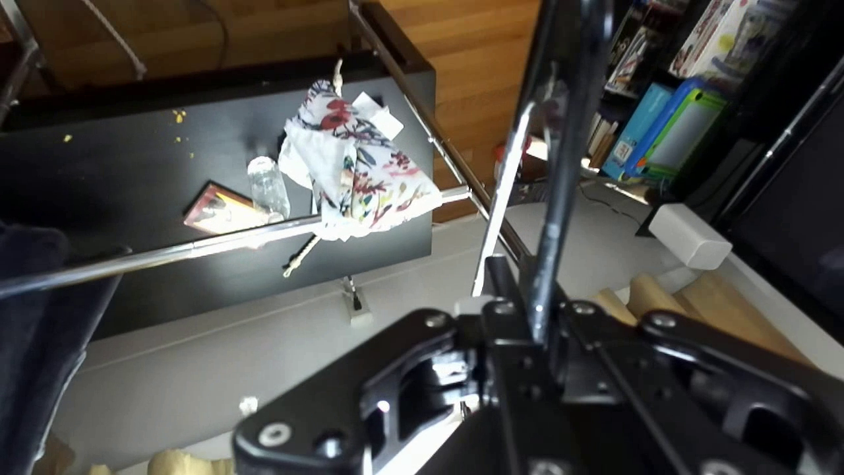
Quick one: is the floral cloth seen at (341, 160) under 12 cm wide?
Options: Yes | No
No
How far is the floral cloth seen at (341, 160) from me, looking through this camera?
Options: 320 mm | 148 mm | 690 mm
690 mm
